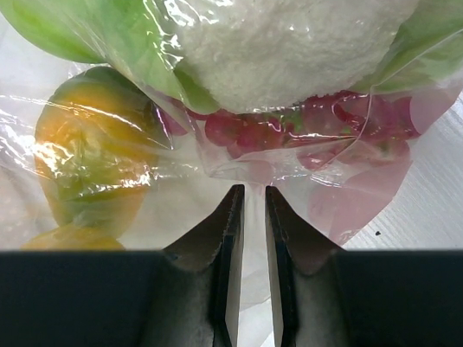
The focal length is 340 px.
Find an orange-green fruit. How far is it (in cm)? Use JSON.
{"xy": [99, 135], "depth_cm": 16.8}
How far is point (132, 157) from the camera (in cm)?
17.9
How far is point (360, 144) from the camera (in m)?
0.149
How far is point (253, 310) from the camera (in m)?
0.236
